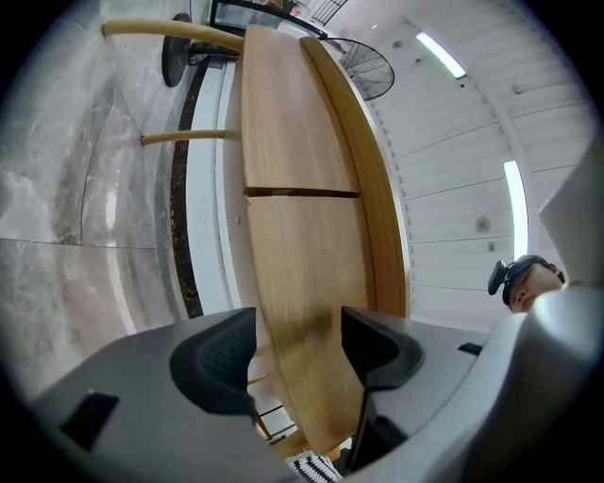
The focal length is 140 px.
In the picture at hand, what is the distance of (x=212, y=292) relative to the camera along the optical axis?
0.831m

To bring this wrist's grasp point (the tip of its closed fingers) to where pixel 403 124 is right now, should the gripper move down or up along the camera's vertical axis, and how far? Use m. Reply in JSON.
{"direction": "up", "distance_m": 2.250}

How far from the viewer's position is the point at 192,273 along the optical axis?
2.381 feet

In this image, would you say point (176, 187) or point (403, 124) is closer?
point (176, 187)

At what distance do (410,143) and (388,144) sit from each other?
1.500ft

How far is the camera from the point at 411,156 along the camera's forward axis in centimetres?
209.0

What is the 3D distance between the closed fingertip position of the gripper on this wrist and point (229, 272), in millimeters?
1011

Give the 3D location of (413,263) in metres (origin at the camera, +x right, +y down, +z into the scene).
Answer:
(2.088, 0.508, 2.339)

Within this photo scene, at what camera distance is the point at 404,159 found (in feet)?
7.259

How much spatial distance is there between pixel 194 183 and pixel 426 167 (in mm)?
3197

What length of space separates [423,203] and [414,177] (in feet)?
1.620

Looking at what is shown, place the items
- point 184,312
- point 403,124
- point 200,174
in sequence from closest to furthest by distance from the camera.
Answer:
point 184,312, point 200,174, point 403,124

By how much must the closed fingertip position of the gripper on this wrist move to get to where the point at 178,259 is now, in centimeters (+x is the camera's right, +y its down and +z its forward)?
(-75.0, 8.1, 57.0)

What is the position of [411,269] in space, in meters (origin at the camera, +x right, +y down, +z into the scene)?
(2.081, 0.626, 2.376)

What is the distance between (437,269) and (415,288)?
1.913ft

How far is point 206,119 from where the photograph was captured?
0.881 metres

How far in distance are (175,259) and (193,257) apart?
0.124 meters

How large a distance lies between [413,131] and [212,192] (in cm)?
330.9

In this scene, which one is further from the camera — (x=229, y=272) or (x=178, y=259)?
(x=229, y=272)

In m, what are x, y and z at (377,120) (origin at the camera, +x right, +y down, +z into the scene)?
(1.565, -2.513, 2.361)

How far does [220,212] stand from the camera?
0.925 m

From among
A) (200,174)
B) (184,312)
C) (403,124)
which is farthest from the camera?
(403,124)

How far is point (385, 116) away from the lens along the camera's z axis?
2266mm

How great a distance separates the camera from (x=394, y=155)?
2.360 m

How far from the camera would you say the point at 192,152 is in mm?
813
